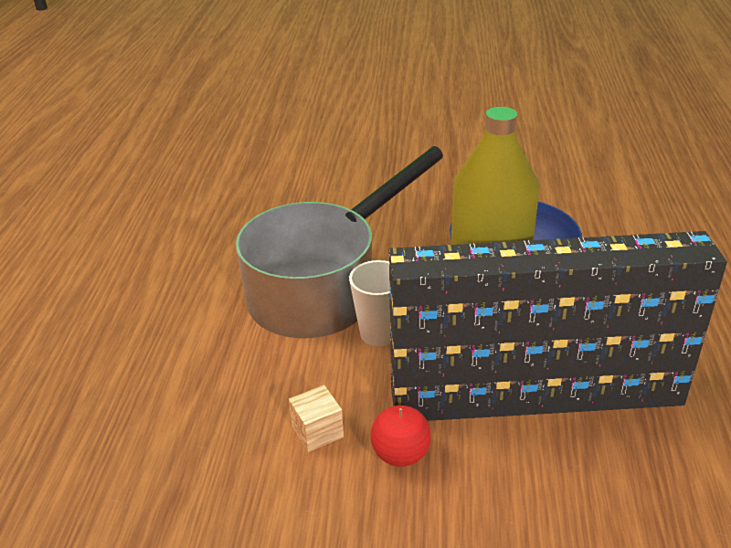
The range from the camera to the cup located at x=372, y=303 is 36 inches.
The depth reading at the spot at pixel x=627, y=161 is 52 inches.
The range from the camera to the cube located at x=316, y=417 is 33 inches.
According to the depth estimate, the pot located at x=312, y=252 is 44 inches from the camera.
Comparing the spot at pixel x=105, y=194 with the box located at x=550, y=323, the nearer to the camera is the box located at x=550, y=323.
